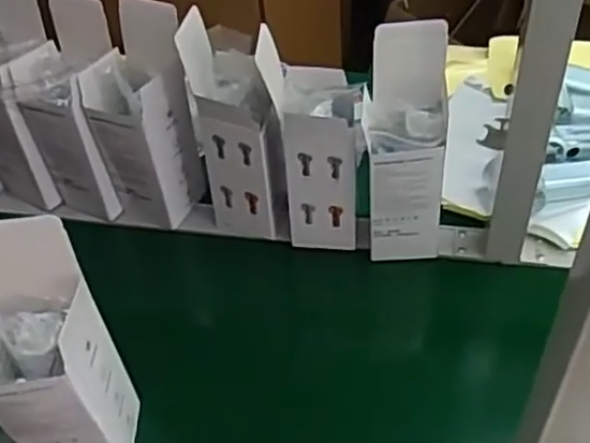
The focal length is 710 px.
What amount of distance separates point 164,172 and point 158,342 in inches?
11.04

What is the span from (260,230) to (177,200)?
0.329 ft

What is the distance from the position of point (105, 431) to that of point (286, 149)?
30.4 cm

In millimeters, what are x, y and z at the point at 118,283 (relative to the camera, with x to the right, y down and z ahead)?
(-227, 80, 921)

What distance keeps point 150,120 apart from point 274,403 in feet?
1.39

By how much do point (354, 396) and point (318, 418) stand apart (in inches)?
2.22

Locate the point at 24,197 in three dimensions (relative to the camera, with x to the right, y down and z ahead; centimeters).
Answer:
(-33.9, -3.0, 89.7)

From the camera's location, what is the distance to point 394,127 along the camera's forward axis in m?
0.69

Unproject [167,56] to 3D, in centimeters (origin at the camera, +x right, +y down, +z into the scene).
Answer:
(-12.8, -16.6, 71.6)

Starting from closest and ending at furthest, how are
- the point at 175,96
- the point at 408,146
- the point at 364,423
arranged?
the point at 408,146 → the point at 175,96 → the point at 364,423

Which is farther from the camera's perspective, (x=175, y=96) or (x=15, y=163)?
(x=15, y=163)

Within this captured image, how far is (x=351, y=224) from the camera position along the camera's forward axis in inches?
29.78

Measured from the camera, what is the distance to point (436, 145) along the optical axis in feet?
2.16

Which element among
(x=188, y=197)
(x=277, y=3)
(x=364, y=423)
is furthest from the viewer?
(x=277, y=3)

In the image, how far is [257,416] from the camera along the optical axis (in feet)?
3.11

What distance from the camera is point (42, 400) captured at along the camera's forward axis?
54.8cm

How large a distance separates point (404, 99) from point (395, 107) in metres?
0.01

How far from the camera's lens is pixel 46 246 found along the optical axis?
52.3 centimetres

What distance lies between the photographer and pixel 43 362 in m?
0.54

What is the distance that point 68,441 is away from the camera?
58.7cm

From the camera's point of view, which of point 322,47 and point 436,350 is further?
point 322,47

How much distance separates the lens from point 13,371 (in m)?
0.55
